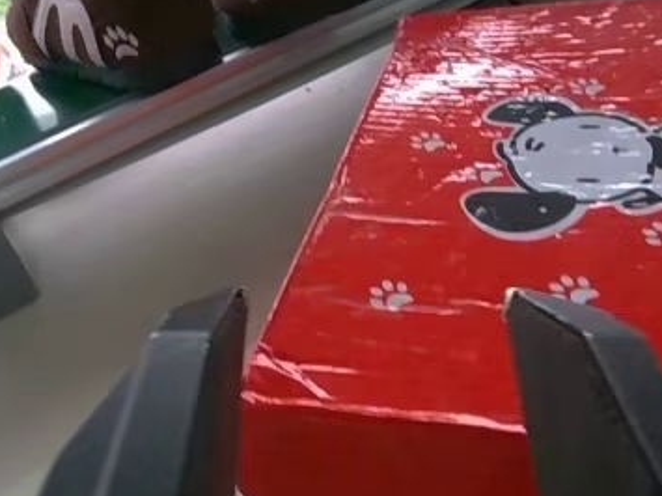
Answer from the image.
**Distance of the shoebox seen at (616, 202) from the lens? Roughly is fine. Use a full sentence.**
The camera sees the shoebox seen at (616, 202) at a depth of 7 inches.

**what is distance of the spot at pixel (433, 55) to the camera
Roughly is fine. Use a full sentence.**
Judging by eye, the spot at pixel (433, 55) is 11 inches from the camera.

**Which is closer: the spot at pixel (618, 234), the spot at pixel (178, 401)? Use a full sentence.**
In this photo, of the spot at pixel (618, 234) and the spot at pixel (178, 401), the one closer to the camera is the spot at pixel (178, 401).

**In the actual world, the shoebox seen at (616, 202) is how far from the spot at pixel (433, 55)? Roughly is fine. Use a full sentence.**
The shoebox seen at (616, 202) and the spot at pixel (433, 55) are 4 inches apart.

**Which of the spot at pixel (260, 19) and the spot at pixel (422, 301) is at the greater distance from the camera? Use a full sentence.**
Of the spot at pixel (260, 19) and the spot at pixel (422, 301), the more remote from the camera is the spot at pixel (260, 19).

